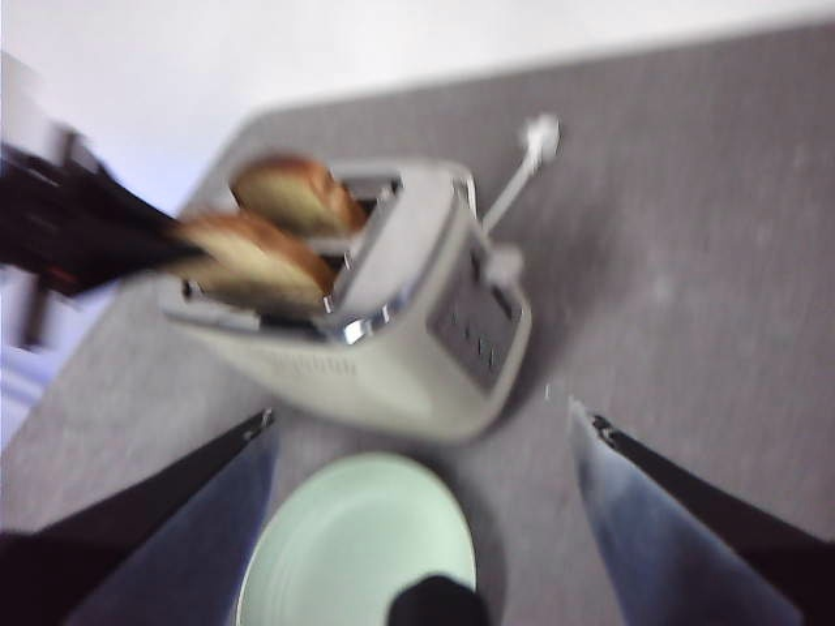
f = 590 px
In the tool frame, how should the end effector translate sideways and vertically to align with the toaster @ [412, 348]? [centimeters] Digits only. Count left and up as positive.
+0.9, -7.9

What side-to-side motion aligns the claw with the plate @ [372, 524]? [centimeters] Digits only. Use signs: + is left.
+4.2

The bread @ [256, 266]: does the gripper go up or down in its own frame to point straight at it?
down

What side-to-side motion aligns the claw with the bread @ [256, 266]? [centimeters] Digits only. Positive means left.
+10.8

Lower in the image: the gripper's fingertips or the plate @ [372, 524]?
the plate @ [372, 524]

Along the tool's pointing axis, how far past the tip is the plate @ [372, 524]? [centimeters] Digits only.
25.0

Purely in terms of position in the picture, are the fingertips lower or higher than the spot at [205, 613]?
higher

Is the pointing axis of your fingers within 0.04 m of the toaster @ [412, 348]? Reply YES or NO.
NO

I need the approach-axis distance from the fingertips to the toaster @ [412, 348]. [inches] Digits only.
8.3

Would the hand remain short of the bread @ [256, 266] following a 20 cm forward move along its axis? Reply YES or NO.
YES

